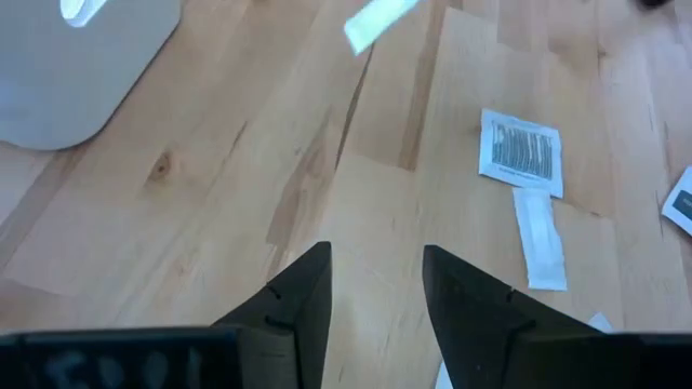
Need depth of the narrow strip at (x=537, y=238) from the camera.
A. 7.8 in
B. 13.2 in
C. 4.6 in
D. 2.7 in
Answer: A
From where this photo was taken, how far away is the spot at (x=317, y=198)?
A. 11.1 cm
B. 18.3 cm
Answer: B
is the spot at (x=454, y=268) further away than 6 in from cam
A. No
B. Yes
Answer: A
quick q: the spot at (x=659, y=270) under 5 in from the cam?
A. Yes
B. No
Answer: B
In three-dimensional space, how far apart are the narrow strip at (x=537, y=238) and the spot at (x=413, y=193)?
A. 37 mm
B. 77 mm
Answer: B
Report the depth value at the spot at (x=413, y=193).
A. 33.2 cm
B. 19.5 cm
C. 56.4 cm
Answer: B
